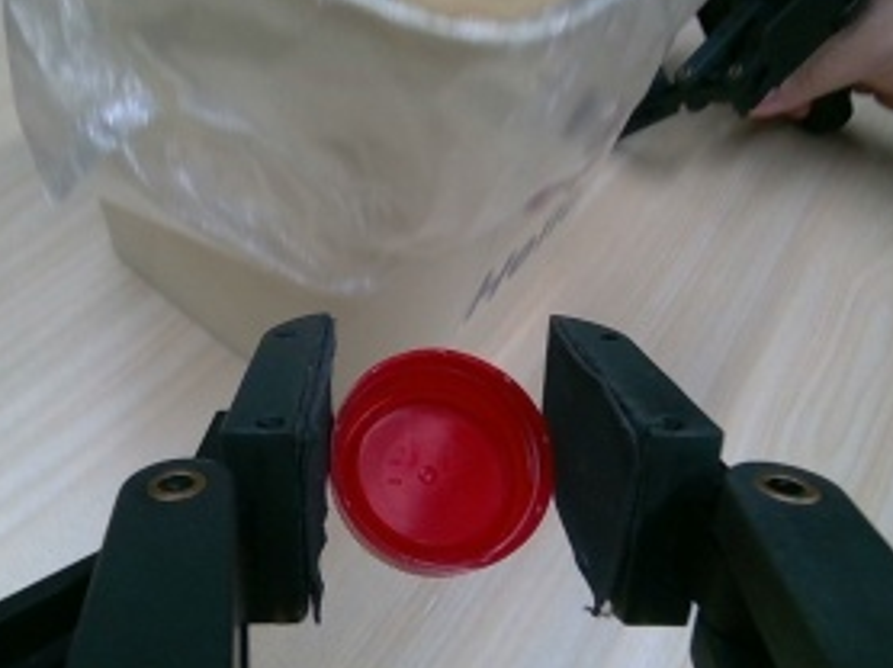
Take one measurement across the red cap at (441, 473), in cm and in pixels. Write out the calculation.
Real size ≈ 3.1 cm
Edge pixels: (441, 351), (441, 573)
Size in pixels = 573 − 351 = 222 px
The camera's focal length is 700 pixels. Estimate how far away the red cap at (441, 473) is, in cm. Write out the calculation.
Distance from the camera = focal length × real size ÷ size in pixels = 700 × 3.1 ÷ 222 = 9.8 cm
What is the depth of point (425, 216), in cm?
14.5
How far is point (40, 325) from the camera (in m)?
0.240
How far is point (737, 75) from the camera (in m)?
0.288
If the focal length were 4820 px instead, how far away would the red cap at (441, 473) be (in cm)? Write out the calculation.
Distance from the camera = focal length × real size ÷ size in pixels = 4820 × 3.1 ÷ 222 = 67.3 cm
